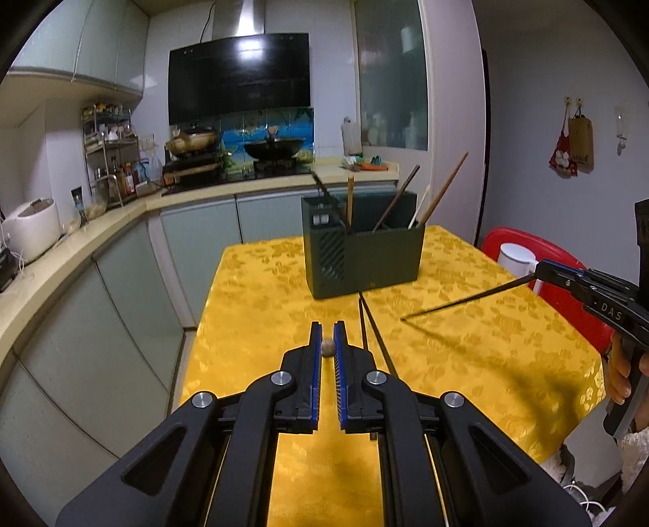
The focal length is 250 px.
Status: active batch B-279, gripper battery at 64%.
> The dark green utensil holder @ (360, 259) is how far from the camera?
Around 40.8cm.
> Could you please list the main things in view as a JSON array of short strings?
["robot gripper", "second gripper held by a hand", "table with yellow cloth", "dark green basket", "thin sticks", "red chair", "white cup", "kitchen cabinets", "countertop", "stove", "pans", "range hood", "spice rack", "white appliance", "hanging bags"]
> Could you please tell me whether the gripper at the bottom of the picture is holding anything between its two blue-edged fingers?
No, the gripper's fingers are not holding anything.
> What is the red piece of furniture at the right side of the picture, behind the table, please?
A red chair
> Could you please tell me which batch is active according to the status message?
B-279
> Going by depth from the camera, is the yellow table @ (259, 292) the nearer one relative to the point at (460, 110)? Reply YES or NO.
YES.
